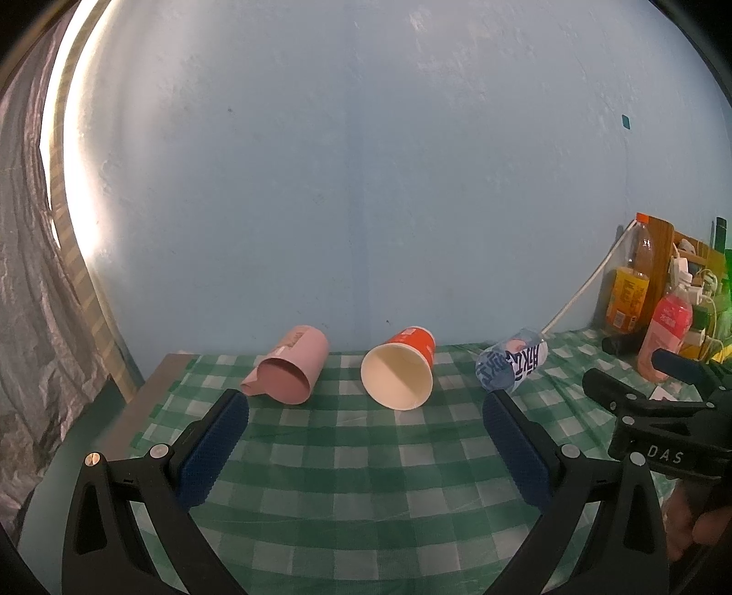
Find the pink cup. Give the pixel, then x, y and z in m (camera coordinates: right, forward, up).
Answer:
(289, 366), at (-0.096, 0.345, -0.076)

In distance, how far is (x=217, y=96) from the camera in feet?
0.908

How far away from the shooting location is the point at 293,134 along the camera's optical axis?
31.7 cm

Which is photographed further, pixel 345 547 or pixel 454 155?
pixel 454 155

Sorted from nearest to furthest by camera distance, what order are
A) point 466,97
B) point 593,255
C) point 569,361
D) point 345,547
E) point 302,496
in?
1. point 345,547
2. point 302,496
3. point 466,97
4. point 569,361
5. point 593,255

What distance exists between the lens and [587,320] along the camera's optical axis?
472 mm

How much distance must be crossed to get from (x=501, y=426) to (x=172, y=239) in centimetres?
47.5

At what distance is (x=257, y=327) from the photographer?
17.19 inches

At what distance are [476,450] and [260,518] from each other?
235 mm

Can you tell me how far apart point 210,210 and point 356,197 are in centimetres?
21.7

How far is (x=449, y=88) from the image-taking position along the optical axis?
0.293m

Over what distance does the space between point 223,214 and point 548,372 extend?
55.4 cm

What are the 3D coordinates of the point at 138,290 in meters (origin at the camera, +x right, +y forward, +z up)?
(-0.415, 0.390, 0.030)

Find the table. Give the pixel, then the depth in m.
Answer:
(366, 481), 0.240 m

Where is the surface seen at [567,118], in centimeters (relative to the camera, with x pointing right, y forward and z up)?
(34.9, 30.0, 32.4)

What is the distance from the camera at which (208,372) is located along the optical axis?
15.51 inches

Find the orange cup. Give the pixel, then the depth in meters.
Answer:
(399,373), 0.346 meters

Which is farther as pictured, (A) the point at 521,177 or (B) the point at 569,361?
(B) the point at 569,361

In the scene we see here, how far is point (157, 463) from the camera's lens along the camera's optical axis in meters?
0.055

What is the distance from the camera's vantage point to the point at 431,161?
1.126 feet
